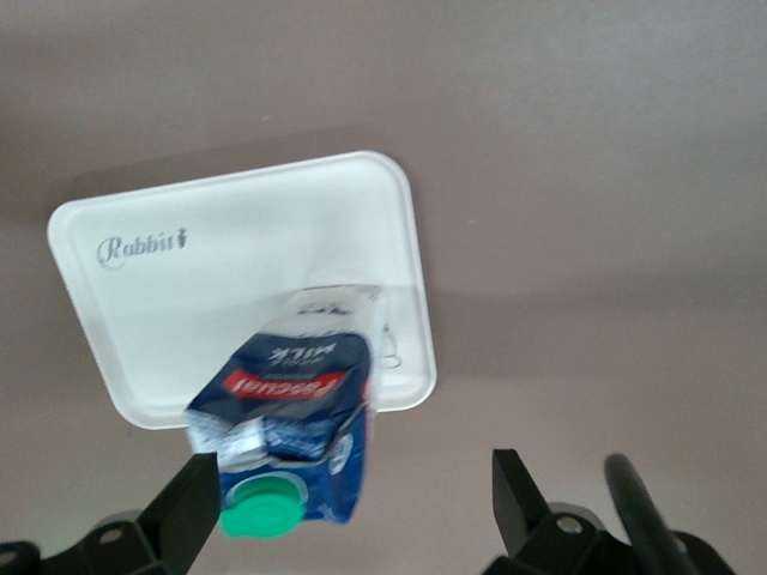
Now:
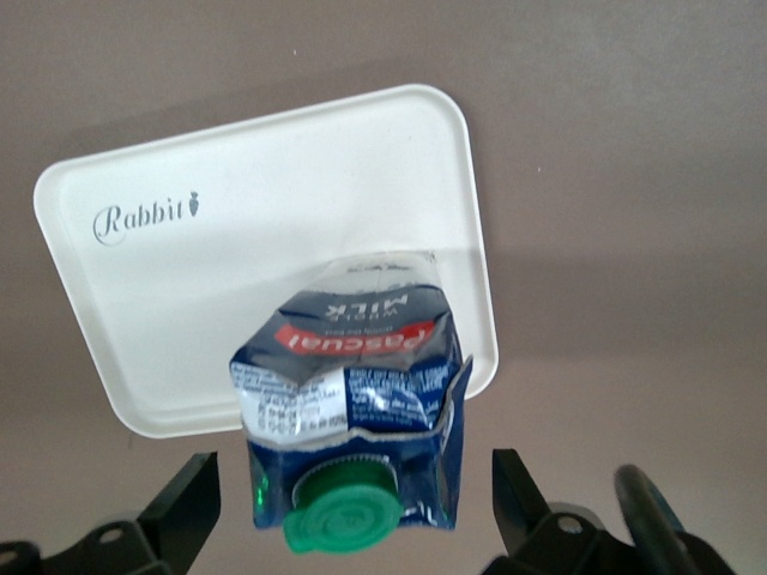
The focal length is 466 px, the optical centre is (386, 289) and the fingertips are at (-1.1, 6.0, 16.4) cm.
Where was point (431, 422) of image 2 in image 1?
[320, 454]
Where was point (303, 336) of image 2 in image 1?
[249, 379]
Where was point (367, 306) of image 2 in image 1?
[303, 351]
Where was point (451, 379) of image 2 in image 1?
[341, 423]
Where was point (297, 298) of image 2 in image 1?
[252, 342]
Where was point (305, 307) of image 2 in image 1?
[255, 351]
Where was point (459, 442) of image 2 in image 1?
[360, 458]
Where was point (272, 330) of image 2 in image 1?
[224, 376]
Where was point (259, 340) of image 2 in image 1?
[211, 388]
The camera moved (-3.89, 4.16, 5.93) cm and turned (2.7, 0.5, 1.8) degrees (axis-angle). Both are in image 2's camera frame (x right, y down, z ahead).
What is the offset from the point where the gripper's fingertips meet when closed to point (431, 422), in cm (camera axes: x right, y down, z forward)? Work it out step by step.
Match in image 1: (320, 454)
Lens distortion: small
Corrected for the turn = (320, 454) rotated by (-2.7, -0.5, -1.8) degrees = (320, 481)
Parallax in x = 320 − 431 = -111 px
Pixels from centre = 320 − 386 = -66 px
Depth = (focal length × move right − pixels from centre × move ahead) ÷ parallax = (466 × (-3.89) − (-66) × 5.93) ÷ (-111) = (-1812.74 − (-391.38)) ÷ (-111) = -1421.36 ÷ (-111) = 12.8 cm
Right of the camera = (x − centre x) × depth ÷ focal length = (431 − 386) × 12.8 ÷ 466 = 1.2 cm
Down from the camera = (y − centre y) × depth ÷ focal length = (422 − 289) × 12.8 ÷ 466 = 3.7 cm
Offset = (right, down, depth) − fingertips = (1.2, 3.7, 12.8) − (-1.1, 6.0, 16.4) = (2.3, -2.3, -3.6) cm
Between the fingers? no
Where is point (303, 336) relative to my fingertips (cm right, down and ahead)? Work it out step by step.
Match in image 1: (249, 379)
Lens distortion: small
Corrected for the turn = (249, 379) rotated by (-2.7, -0.5, -1.8) degrees = (246, 407)
Parallax in y = 407 − 336 = 71 px
Pixels from centre = 407 − 289 = 118 px
Depth = (focal length × move down − pixels from centre × move ahead) ÷ parallax = (466 × 4.16 − 118 × 5.93) ÷ 71 = (1938.56 − 699.74) ÷ 71 = 1238.82 ÷ 71 = 17.4 cm
Right of the camera = (x − centre x) × depth ÷ focal length = (303 − 386) × 17.4 ÷ 466 = -3.1 cm
Down from the camera = (y − centre y) × depth ÷ focal length = (336 − 289) × 17.4 ÷ 466 = 1.8 cm
Offset = (right, down, depth) − fingertips = (-3.1, 1.8, 17.4) − (-1.1, 6.0, 16.4) = (-2.0, -4.2, 1.0) cm
Between the fingers? no
